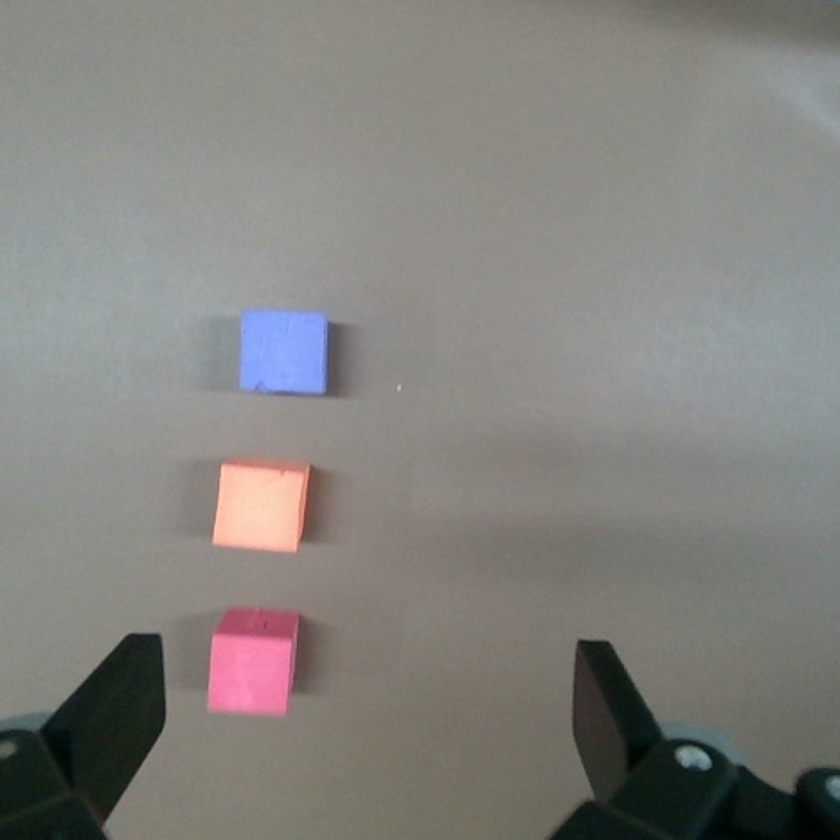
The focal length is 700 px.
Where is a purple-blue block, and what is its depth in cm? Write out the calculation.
Pixel: (283, 340)
Endpoints: (242, 350), (327, 353)
Size in pixels = sqrt((327 - 242)^2 + (353 - 350)^2) = 85 px
Physical size: about 6.1 cm
Distance from the camera = focal length * physical size / size in pixels = 700 * 6.1 / 85 = 50.2 cm
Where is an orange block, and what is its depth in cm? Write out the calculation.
Pixel: (261, 493)
Endpoints: (219, 499), (305, 509)
Size in pixels = sqrt((305 - 219)^2 + (509 - 499)^2) = 87 px
Physical size: about 6.3 cm
Distance from the camera = focal length * physical size / size in pixels = 700 * 6.3 / 87 = 50.7 cm
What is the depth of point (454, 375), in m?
0.578
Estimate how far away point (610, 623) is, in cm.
60.4
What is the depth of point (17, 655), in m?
0.563
